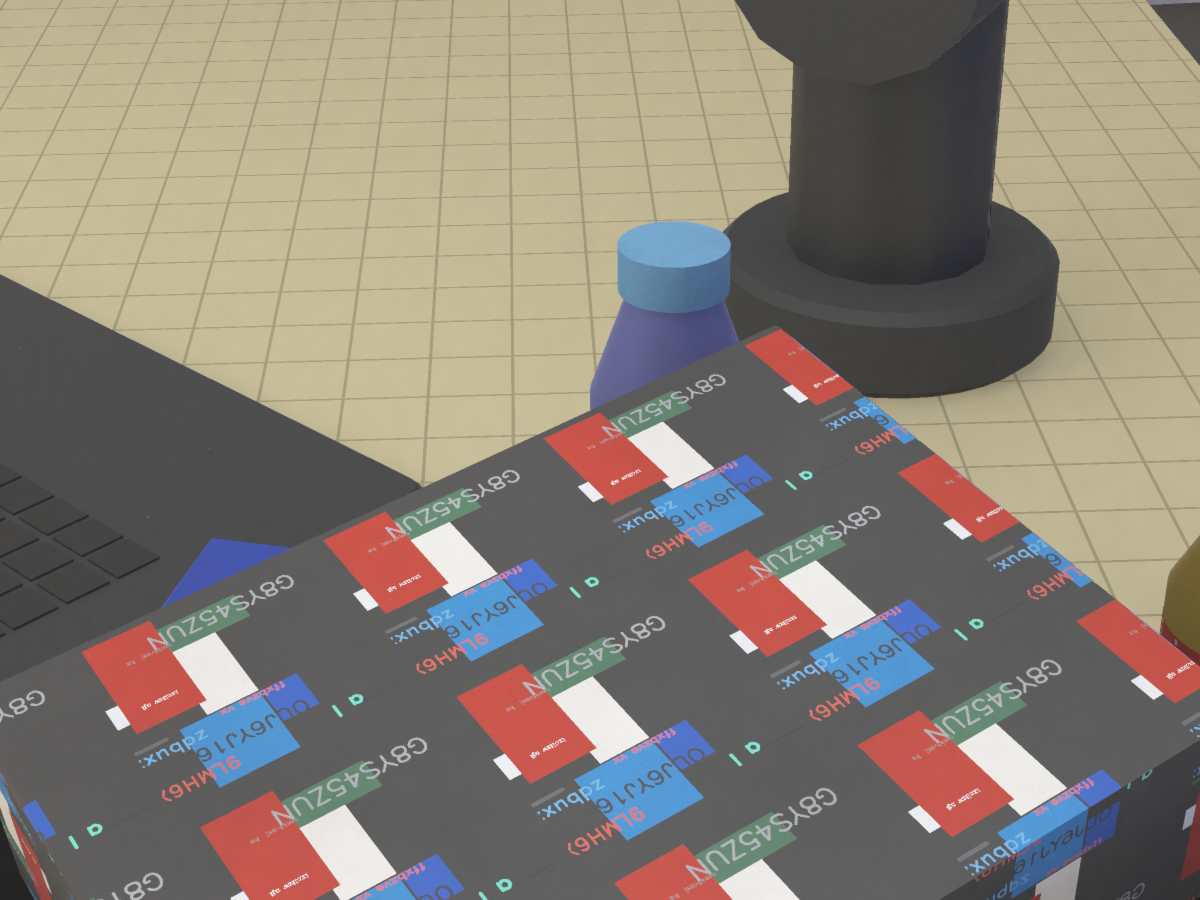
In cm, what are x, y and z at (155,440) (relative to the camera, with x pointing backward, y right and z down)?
(-75.1, -15.4, -0.3)

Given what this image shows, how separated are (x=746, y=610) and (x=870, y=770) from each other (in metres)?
0.050

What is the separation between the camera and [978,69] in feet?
2.521

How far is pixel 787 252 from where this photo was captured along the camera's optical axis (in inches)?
32.54

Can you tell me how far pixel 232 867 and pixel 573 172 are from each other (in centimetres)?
61.7

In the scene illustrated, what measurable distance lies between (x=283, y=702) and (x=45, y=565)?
26.1 cm

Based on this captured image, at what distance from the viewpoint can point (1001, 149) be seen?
1.009 m

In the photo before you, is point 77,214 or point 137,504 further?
point 77,214

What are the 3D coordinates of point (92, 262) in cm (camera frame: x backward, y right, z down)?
(-90.9, -21.3, -7.9)

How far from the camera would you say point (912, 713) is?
1.419 ft

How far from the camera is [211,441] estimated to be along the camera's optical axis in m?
0.750

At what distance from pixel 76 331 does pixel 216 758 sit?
42.6cm

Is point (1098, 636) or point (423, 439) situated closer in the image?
point (1098, 636)

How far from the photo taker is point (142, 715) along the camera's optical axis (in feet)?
1.449

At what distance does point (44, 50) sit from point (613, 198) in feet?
1.192

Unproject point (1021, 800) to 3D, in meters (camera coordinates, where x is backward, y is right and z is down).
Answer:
(-0.414, 0.081, 0.067)

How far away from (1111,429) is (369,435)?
0.872ft

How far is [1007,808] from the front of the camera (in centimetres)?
41.3

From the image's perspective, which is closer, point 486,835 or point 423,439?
point 486,835

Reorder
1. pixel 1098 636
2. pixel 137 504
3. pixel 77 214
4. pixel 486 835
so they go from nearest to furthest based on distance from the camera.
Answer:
pixel 486 835 < pixel 1098 636 < pixel 137 504 < pixel 77 214

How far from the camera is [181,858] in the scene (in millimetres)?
413

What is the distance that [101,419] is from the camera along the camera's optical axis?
0.764m

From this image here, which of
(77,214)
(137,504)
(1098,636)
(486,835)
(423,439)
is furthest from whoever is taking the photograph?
(77,214)
